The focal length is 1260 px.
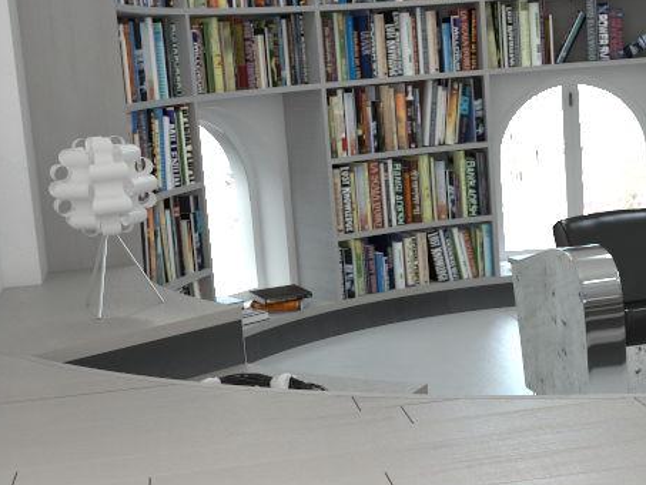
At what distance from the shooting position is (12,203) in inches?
175

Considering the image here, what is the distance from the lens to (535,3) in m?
6.65

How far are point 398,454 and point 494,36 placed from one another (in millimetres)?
4745

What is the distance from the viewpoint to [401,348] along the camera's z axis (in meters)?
6.06

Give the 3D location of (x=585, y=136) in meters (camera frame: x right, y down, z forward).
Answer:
(6.73, -2.72, 32.22)

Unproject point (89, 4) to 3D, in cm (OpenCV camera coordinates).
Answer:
(-85, -86, 464)

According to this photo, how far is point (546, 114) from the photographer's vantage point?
32.0 meters

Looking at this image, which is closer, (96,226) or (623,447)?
(623,447)

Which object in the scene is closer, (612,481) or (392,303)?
(612,481)

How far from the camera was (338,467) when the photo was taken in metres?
2.20

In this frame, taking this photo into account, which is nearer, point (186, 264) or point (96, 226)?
point (96, 226)

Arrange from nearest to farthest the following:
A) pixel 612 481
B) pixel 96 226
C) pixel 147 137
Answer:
pixel 612 481 → pixel 96 226 → pixel 147 137

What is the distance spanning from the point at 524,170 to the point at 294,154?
26009mm

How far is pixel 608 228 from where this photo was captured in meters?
4.96

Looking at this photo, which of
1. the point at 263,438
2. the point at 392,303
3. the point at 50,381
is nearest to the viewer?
the point at 263,438

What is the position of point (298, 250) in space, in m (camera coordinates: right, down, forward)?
(-0.13, 0.04, 6.68)

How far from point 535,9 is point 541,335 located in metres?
2.44

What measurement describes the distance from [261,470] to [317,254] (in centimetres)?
434

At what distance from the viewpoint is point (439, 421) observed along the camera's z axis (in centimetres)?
242

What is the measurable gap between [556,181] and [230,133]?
26446mm

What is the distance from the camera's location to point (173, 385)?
113 inches

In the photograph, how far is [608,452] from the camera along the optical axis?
2.15m

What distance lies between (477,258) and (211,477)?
15.7 ft
